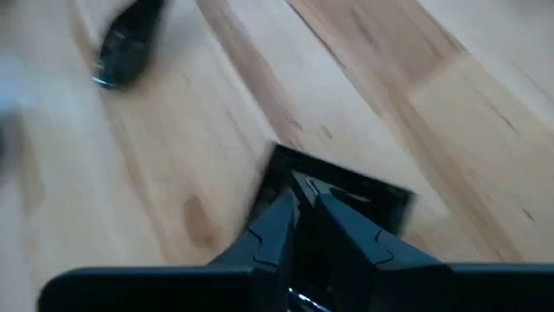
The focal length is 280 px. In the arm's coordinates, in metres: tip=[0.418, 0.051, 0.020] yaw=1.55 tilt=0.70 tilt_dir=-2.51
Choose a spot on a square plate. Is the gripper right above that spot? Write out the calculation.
Square plate: pixel (346, 192)
Where the gripper would land: (313, 205)
Error right in the image ≈ 0.011 m
Error up in the image ≈ 0.005 m
Image right, in the arm's axes = (cos(yaw), sin(yaw)) = (cos(1.55), sin(1.55)) = (0.021, 1.000)
Image up, in the arm's axes = (-sin(yaw), cos(yaw)) = (-1.000, 0.021)
Move = error right × image right + error up × image up = 0.011 × (0.021, 1.000) + 0.005 × (-1.000, 0.021) = (-0.005, 0.011) m
Target = tip + move = (0.418, 0.051) + (-0.005, 0.011) = (0.413, 0.062) m
Distance to move = √((-0.005)² + 0.011²) = 0.012 m
Lined up (within 0.02 m)? 0.012 < 0.02, so yes
